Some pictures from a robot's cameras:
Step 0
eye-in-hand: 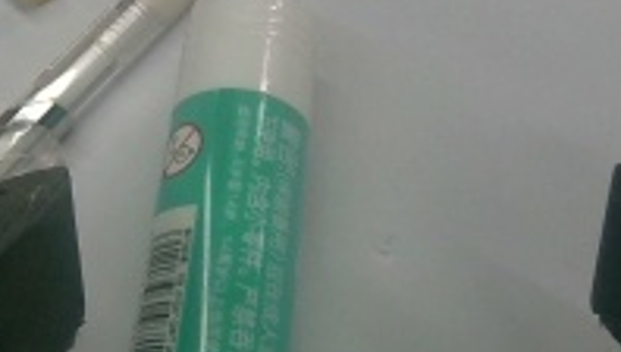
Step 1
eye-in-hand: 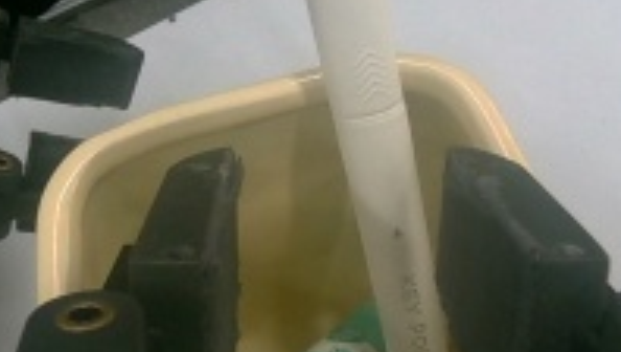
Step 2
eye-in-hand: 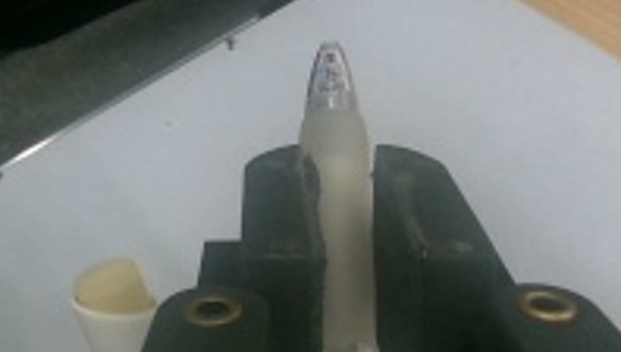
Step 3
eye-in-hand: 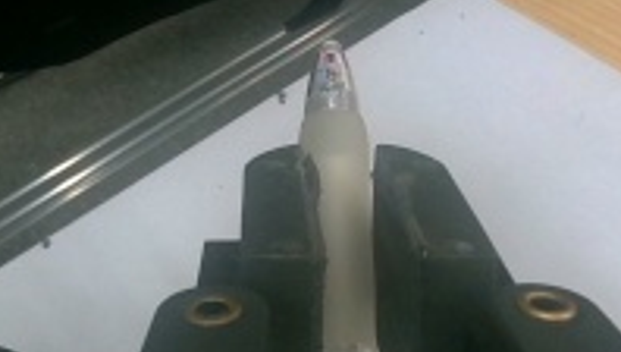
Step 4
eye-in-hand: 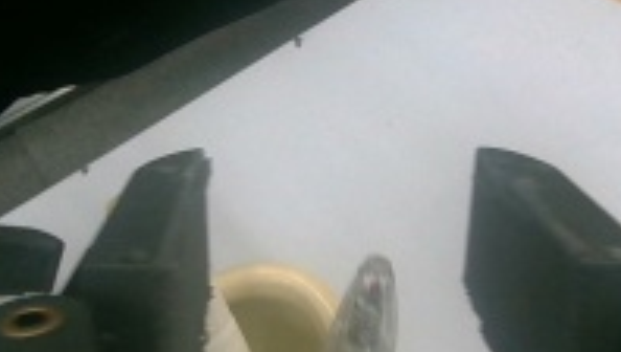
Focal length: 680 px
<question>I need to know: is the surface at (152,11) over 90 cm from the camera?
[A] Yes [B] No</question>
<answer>A</answer>
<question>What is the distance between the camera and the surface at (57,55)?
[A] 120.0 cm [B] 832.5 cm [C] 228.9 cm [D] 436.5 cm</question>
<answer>A</answer>
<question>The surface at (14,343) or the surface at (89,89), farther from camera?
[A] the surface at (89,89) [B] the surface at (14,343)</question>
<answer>A</answer>
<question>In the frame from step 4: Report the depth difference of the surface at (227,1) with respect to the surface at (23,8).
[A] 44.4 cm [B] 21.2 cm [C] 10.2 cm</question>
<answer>B</answer>
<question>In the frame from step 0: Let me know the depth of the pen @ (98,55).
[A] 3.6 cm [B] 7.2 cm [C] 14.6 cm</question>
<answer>C</answer>
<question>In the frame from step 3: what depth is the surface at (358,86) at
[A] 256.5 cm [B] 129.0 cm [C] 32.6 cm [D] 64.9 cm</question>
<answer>C</answer>
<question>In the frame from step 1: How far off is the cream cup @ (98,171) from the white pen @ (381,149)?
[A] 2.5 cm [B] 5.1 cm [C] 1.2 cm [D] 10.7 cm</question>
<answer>B</answer>
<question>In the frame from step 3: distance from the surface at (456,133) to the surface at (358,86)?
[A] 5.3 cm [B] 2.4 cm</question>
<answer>A</answer>
